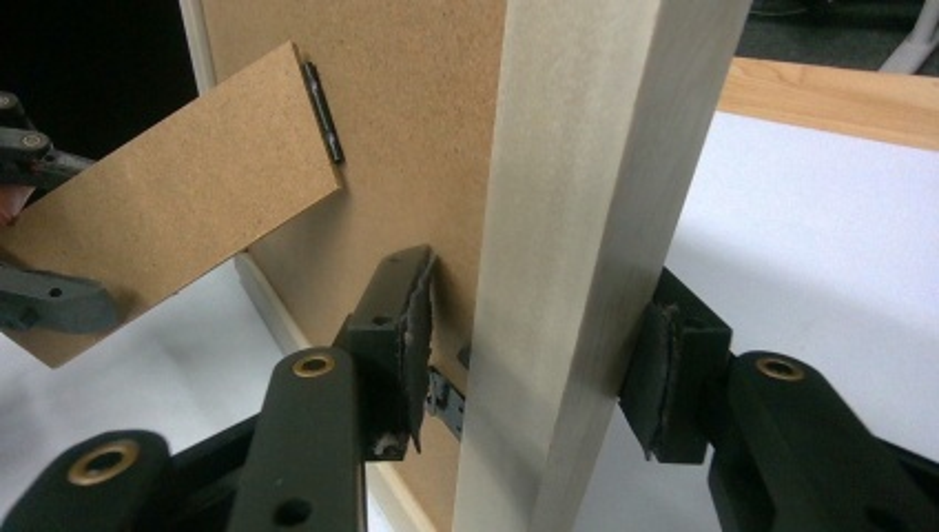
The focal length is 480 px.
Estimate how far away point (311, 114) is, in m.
0.153
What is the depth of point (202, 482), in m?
0.064
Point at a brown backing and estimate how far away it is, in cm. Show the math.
Location: (213, 178)
Endpoints: (139, 139), (218, 262)
Size in pixels = sqrt((218 - 139)**2 + (262 - 139)**2) = 146 px
Real size ~ 5.2 cm
Depth = focal length * real size / size in pixels = 480 * 5.2 / 146 = 17.1 cm
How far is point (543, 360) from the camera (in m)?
0.073
